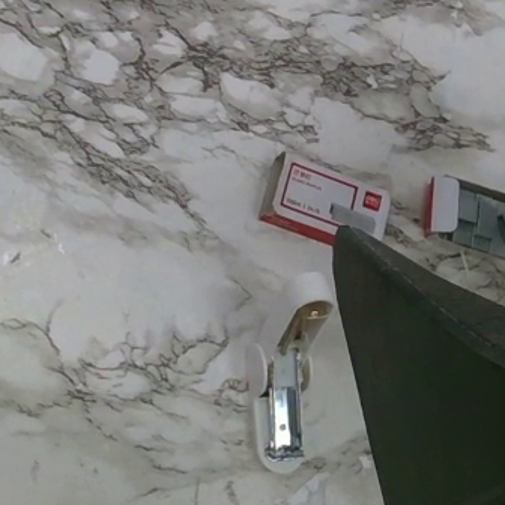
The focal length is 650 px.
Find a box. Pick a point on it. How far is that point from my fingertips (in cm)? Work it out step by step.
Where the fingertips would meet: at (142, 242), depth ≈ 14.9 cm
Box: at (316, 200), depth ≈ 36.4 cm
Forward = object depth - fingertip depth = 36.4 - 14.9 = 21.5 cm
Right of the fingertips ≈ 8.7 cm
Down from the fingertips ≈ 0.4 cm
Total distance = √(forward² + right² + down²) = √(21.5² + 8.7² + 0.4²) = 23.2 cm
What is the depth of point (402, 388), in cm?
10.6
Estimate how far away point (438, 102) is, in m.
0.418
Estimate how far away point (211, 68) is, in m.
0.389
